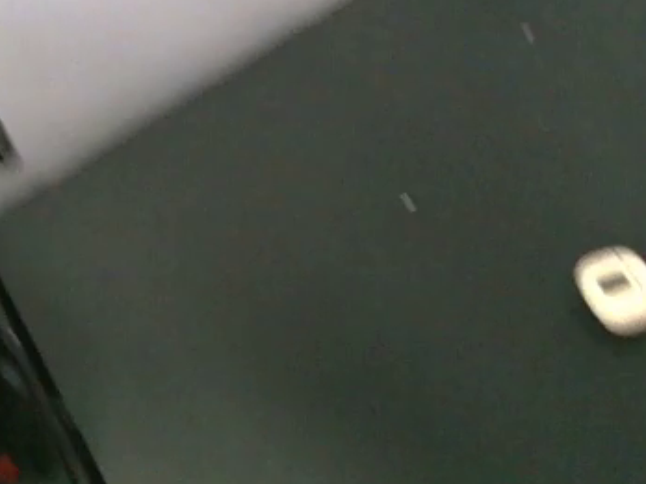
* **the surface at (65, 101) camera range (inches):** 31
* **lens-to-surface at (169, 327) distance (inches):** 25
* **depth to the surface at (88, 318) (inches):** 25
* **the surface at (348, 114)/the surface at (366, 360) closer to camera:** surface at (366, 360)
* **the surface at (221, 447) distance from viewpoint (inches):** 22
